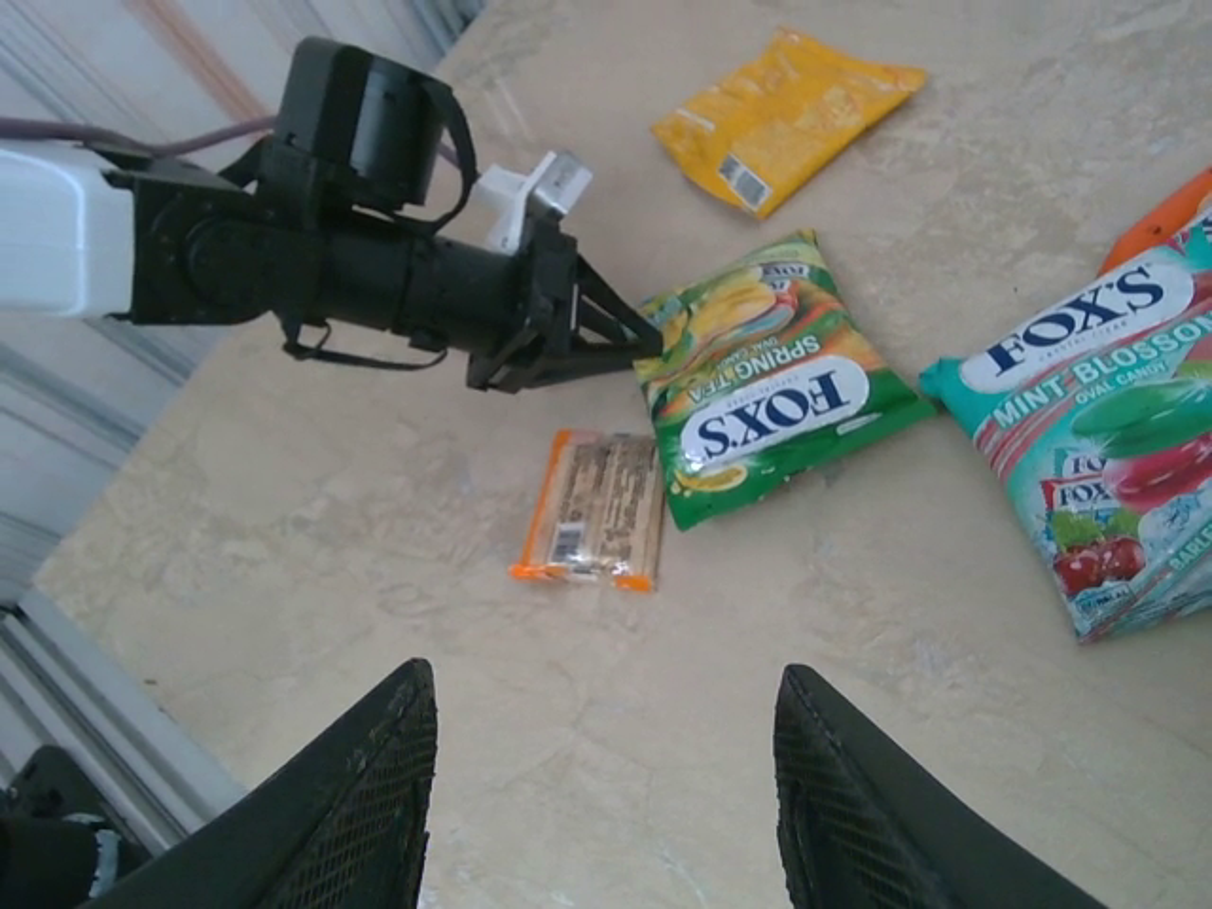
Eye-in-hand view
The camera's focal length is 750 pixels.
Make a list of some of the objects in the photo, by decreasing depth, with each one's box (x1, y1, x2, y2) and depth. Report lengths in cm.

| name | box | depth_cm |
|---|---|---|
| yellow snack packet | [651, 28, 926, 218] | 50.3 |
| clear orange biscuit packet | [511, 430, 663, 593] | 40.7 |
| green candy bag | [636, 231, 934, 530] | 39.2 |
| teal candy bag | [922, 214, 1212, 642] | 31.2 |

